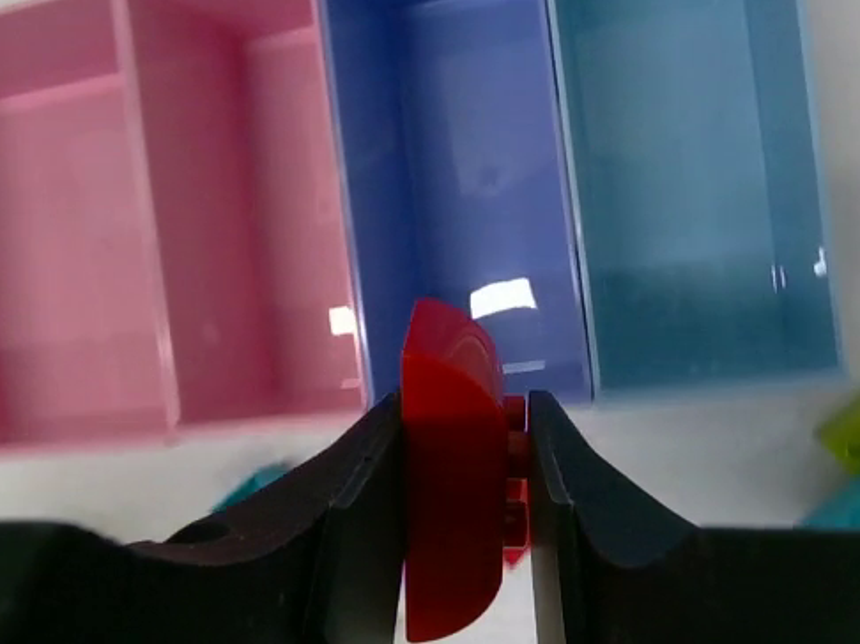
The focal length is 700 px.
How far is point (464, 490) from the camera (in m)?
0.122
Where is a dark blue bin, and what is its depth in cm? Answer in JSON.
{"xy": [446, 128], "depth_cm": 28.9}
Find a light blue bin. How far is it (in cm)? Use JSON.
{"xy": [676, 128], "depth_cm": 27.3}
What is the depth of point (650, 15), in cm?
27.3
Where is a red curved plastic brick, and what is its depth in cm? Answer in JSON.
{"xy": [446, 384], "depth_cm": 11.9}
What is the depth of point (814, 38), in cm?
26.4
